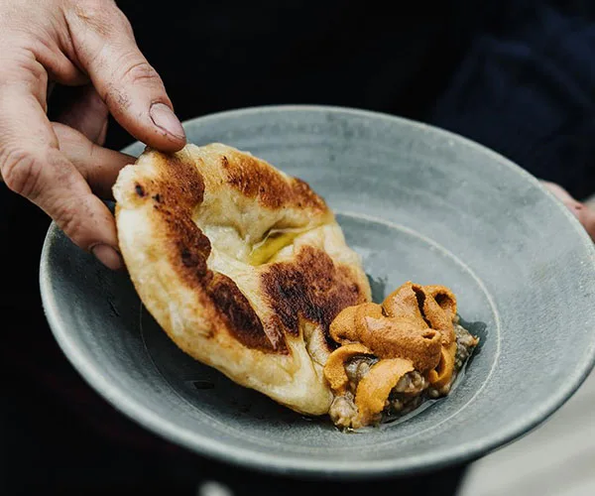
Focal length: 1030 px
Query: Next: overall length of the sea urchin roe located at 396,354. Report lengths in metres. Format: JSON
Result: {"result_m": 0.065}
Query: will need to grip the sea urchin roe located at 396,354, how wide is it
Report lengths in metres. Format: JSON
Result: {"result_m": 0.047}
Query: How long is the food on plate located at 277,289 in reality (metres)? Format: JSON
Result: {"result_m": 0.156}
